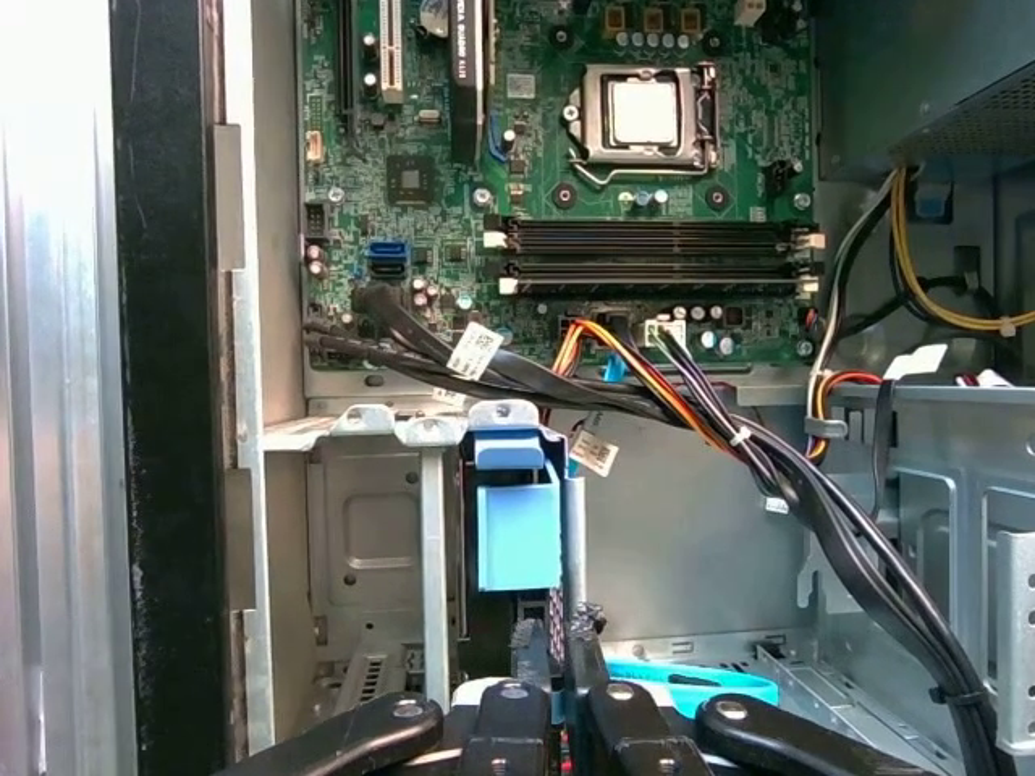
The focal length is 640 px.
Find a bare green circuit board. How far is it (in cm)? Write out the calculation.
Position in the image: (385, 178)
Edges: (304, 184), (811, 184)
Size in pixels = 811 - 304 = 507 px
Real size: about 24.2 cm
Depth = focal length * real size / size in pixels = 640 * 24.2 / 507 = 30.5 cm
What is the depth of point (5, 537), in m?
0.292
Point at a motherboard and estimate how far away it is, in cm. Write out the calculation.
Position in the image: (534, 165)
Edges: (304, 184), (812, 184)
Size in pixels = 812 - 304 = 508 px
Real size: about 24.3 cm
Depth = focal length * real size / size in pixels = 640 * 24.3 / 508 = 30.6 cm
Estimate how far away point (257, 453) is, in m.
0.143
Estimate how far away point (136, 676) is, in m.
0.134
